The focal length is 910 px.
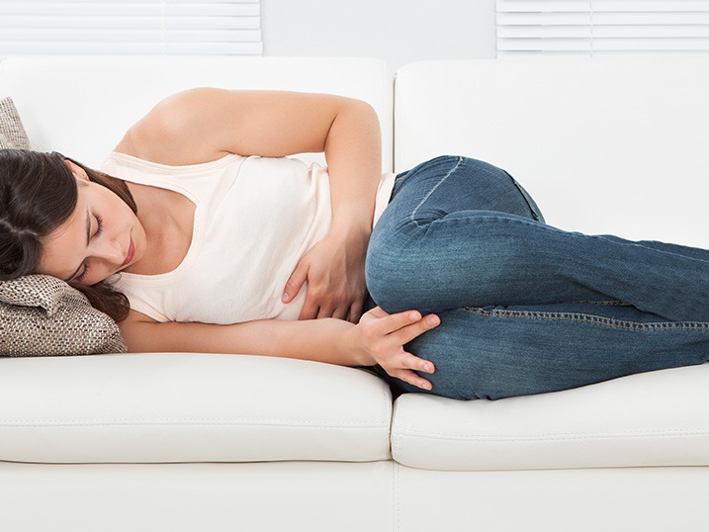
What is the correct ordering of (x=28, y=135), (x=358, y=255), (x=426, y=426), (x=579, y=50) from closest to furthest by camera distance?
1. (x=426, y=426)
2. (x=358, y=255)
3. (x=28, y=135)
4. (x=579, y=50)

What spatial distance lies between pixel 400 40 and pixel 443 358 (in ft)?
4.73

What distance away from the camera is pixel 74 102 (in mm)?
1912

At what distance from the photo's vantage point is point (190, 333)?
1.50 meters

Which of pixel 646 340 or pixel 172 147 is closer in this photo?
pixel 646 340

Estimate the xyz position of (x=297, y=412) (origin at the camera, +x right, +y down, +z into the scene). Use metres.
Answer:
(-0.08, 0.20, 1.23)

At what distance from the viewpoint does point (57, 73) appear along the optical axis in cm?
193

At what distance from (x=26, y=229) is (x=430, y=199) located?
61 cm

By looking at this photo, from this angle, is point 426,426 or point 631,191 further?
point 631,191

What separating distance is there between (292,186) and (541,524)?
2.39ft

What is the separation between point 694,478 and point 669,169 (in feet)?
2.59

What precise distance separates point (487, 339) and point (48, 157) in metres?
0.71

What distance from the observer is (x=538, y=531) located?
1223 mm

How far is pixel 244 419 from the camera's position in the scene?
1.22m

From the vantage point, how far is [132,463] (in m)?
1.27

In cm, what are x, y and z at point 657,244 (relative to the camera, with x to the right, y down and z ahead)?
(42, -3, 126)

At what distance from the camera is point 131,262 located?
1.46m

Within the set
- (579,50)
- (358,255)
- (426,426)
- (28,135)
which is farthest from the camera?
(579,50)

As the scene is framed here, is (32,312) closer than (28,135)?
Yes

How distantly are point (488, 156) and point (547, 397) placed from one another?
28.3 inches

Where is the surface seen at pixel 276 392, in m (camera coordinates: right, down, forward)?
(-0.11, 0.17, 1.24)

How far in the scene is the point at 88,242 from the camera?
1.39m

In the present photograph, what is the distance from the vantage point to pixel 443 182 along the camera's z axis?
150 centimetres
